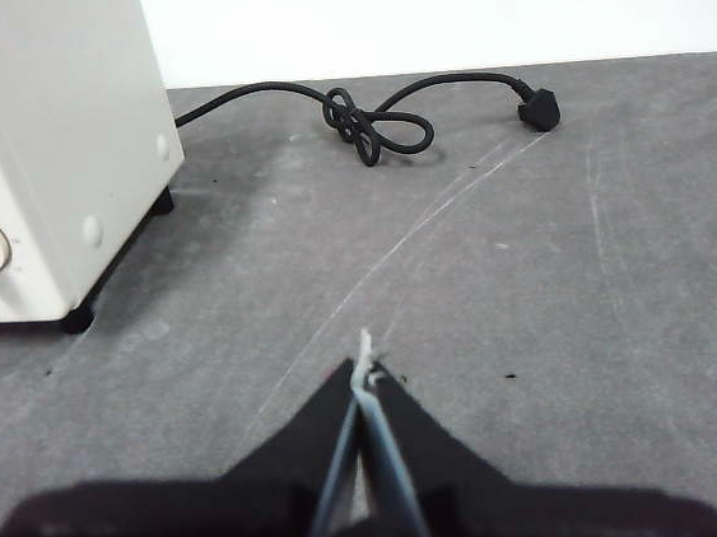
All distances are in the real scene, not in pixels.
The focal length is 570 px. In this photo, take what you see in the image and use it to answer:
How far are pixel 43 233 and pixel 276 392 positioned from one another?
0.14 metres

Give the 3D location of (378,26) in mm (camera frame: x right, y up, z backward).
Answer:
(24, 287, -677)

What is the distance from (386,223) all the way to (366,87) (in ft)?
1.04

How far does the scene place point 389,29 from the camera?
67.9 centimetres

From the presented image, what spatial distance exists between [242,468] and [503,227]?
34.2 centimetres

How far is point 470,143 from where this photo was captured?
522mm

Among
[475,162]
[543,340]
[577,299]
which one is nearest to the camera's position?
[543,340]

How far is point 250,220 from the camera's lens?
1.441 ft

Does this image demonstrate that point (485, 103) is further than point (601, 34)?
No

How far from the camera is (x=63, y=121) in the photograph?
30.4cm

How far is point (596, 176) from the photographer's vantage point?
0.45 m

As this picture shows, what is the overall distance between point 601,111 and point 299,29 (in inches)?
14.17

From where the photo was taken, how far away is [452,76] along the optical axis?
0.58 metres

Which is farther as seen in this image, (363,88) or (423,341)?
(363,88)

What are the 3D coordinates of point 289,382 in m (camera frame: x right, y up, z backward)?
(-0.035, -0.058, -0.294)

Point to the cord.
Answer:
(372,125)

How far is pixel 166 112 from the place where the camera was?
436 millimetres

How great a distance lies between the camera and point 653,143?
48.6 cm
